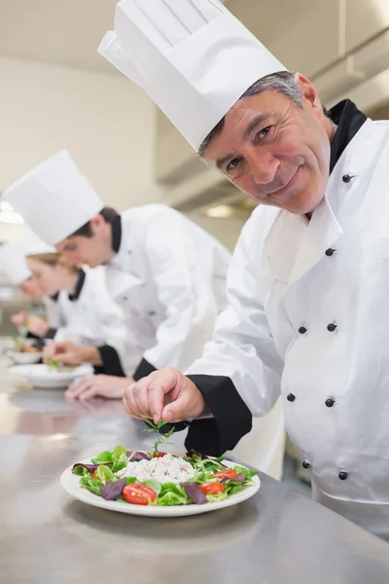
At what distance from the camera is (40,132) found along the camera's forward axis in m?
4.75

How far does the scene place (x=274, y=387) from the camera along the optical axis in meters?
1.22

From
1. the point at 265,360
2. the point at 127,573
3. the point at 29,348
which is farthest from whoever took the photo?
the point at 29,348

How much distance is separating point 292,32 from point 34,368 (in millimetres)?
1848

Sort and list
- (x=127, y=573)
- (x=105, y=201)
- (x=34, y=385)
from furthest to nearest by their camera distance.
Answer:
(x=105, y=201) → (x=34, y=385) → (x=127, y=573)

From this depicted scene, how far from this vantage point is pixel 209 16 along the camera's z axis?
1.05 meters

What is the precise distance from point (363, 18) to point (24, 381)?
182cm

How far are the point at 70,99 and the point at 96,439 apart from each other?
414 cm

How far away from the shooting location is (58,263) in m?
3.54

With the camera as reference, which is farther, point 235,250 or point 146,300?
point 146,300

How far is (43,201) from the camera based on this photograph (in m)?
2.22

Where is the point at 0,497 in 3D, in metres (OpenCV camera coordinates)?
(-0.26, 0.27, 0.80)

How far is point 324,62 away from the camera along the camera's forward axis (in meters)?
2.51

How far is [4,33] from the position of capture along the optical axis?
4.23 m

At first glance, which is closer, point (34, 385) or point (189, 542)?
point (189, 542)

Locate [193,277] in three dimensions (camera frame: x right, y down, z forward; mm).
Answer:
(-5, -46, 1992)

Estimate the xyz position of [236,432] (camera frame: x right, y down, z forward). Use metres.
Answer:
(0.08, 0.25, 1.10)

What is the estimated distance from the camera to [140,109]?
16.6 feet

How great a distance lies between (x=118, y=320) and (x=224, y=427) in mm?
1591

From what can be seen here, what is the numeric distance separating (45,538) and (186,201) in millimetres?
3595

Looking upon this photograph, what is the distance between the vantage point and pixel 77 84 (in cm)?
486

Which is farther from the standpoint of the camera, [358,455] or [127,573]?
[358,455]

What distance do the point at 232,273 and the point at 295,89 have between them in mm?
435
